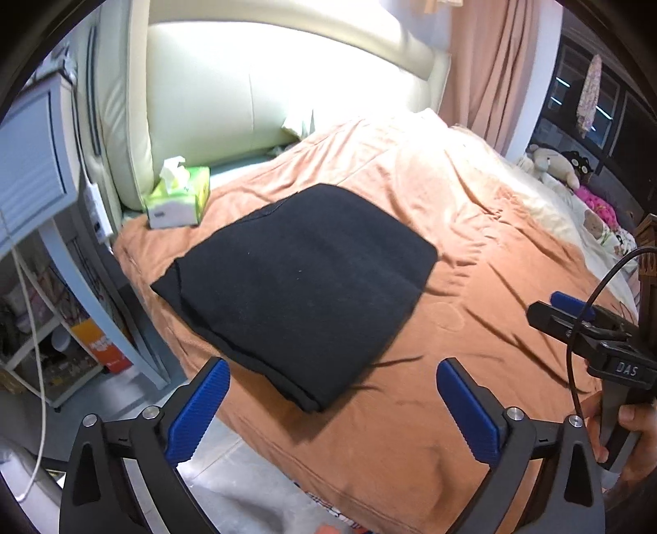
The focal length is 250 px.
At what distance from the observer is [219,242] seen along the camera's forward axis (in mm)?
253

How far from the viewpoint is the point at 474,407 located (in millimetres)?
70

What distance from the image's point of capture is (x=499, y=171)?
0.776 metres

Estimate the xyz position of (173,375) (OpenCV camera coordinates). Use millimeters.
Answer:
(-411, 247, 541)

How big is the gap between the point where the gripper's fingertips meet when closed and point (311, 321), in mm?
72

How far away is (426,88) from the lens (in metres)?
1.030

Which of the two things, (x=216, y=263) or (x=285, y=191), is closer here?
(x=216, y=263)

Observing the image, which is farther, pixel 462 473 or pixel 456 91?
pixel 456 91

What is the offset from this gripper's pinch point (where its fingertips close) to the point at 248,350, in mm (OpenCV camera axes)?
(-61, 17, 48)

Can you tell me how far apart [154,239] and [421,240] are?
0.379 meters

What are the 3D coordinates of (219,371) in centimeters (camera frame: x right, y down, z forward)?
(-4.7, 3.9, 9.7)

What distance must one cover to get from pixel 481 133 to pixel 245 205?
1444 mm

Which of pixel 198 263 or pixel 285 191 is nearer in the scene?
pixel 198 263

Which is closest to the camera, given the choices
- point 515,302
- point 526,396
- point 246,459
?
point 526,396

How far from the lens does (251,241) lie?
0.876ft

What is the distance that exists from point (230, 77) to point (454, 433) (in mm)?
652

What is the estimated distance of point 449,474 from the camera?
15.4 centimetres

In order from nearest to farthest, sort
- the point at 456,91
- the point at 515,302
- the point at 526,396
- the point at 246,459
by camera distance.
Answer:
the point at 526,396 < the point at 515,302 < the point at 246,459 < the point at 456,91

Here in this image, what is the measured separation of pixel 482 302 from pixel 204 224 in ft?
1.426

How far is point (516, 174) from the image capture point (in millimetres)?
830

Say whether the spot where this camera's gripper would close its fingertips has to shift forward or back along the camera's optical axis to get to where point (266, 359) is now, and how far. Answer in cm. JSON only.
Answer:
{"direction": "forward", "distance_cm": 4.0}

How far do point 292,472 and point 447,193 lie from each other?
0.605 meters

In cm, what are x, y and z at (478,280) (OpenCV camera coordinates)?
(24.3, -0.3, 36.0)

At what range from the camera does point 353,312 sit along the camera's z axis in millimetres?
218

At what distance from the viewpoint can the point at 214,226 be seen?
35.1 cm

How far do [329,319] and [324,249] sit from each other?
3.87 inches

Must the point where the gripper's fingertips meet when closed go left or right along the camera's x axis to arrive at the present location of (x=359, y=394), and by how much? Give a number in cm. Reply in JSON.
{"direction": "right", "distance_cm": 2.6}
